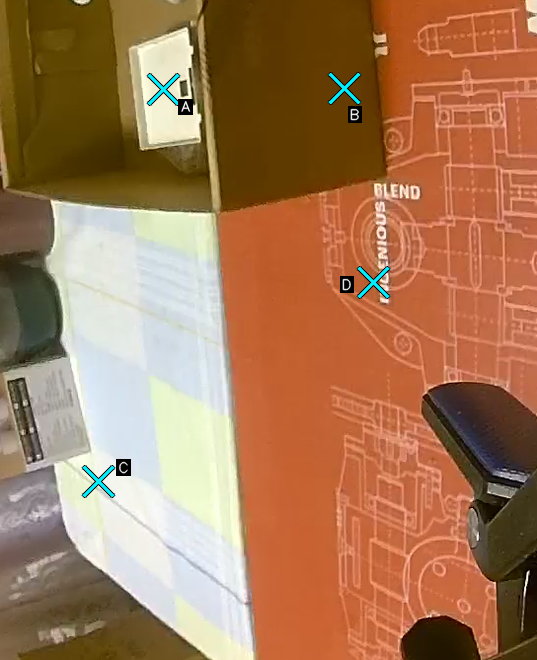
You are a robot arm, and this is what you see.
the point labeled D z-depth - 48.1 centimeters
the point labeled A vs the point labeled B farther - the point labeled A
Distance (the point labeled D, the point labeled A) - 22.4 centimeters
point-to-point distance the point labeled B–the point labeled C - 67.2 centimeters
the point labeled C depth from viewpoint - 92.9 centimeters
